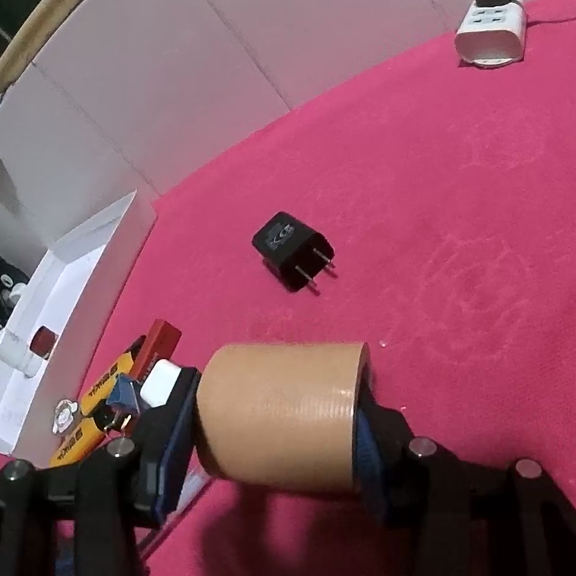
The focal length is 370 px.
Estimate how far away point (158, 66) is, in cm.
32.8
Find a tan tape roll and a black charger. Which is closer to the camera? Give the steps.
Tan tape roll: at (276, 409), depth ≈ 9.6 cm
Black charger: at (296, 252), depth ≈ 18.6 cm
Depths: 9.6 < 18.6
Closer: tan tape roll
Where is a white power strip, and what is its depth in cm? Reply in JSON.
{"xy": [489, 38], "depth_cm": 19.6}
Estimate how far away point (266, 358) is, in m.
0.109
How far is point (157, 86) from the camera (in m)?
0.345
